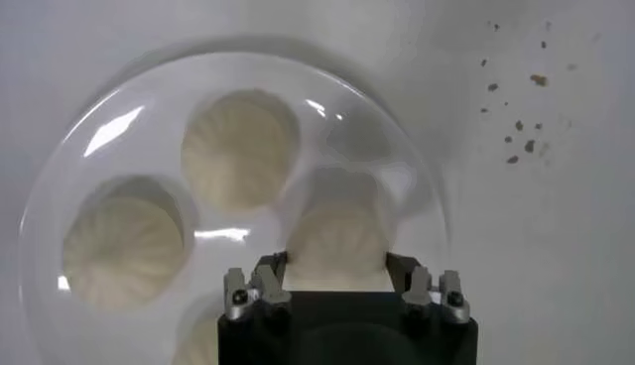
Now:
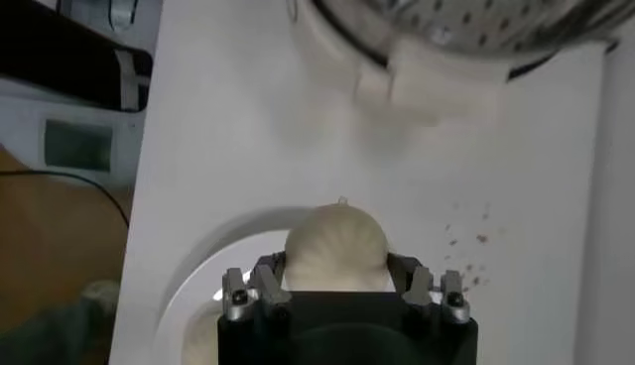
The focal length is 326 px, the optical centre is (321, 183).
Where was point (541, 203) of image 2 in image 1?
out of view
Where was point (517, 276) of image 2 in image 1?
[594, 139]
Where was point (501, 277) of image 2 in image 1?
[569, 141]
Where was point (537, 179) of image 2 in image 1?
out of view
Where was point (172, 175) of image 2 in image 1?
out of view
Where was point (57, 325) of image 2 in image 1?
hidden
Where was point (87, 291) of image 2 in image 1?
hidden
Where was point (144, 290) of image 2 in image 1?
[19, 169]
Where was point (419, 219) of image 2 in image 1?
[439, 52]
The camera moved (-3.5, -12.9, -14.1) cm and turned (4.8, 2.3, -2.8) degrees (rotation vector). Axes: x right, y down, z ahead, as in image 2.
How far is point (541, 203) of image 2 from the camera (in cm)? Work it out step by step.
Same point in image 1: out of view, so can't triangulate
Estimated depth ≈ 44.1 cm
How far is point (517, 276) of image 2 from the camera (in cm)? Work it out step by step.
Same point in image 1: (594, 139)
Lens distortion: small
With the camera's turn undone = (594, 139) rotated by (-4.8, -2.3, 2.8) degrees = (572, 180)
Parallax in y = 180 - 276 = -96 px
Pixels from centre = 180 - 183 = -3 px
Depth = (focal length × move down - pixels from centre × move ahead) / parallax = (326 × (-12.9) - (-3) × (-14.1)) / (-96) = (-4205.4 - 42.3) / (-96) = -4247.7 / (-96) = 44.2 cm
